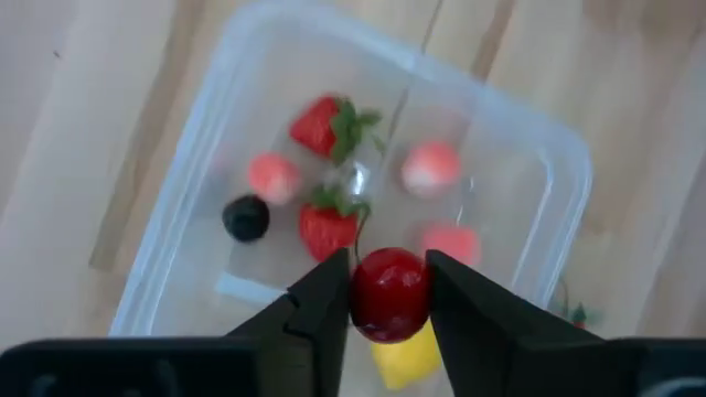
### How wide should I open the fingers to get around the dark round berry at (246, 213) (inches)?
0.9

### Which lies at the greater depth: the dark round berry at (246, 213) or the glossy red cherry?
dark round berry

